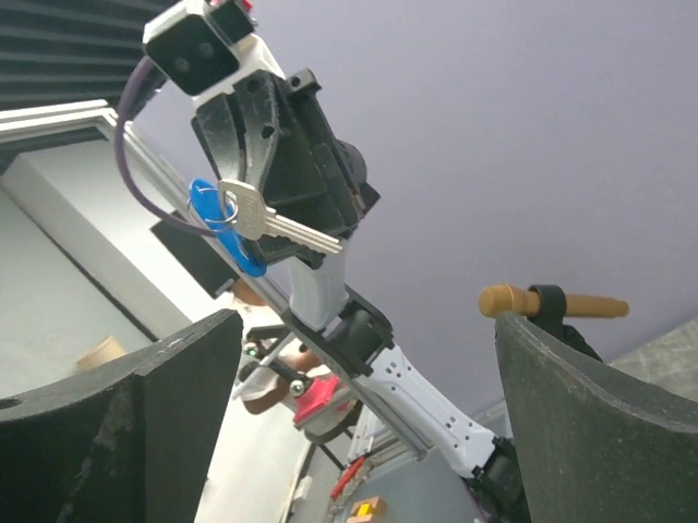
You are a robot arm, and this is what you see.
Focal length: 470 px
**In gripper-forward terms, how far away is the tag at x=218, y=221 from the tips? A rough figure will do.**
Approx. 49 millimetres

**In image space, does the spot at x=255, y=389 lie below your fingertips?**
Yes

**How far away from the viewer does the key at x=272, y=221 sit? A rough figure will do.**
Approx. 205 millimetres

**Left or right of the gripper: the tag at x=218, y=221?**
Left

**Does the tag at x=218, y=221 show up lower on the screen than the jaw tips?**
No

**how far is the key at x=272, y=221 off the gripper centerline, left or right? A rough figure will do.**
Left 43 millimetres

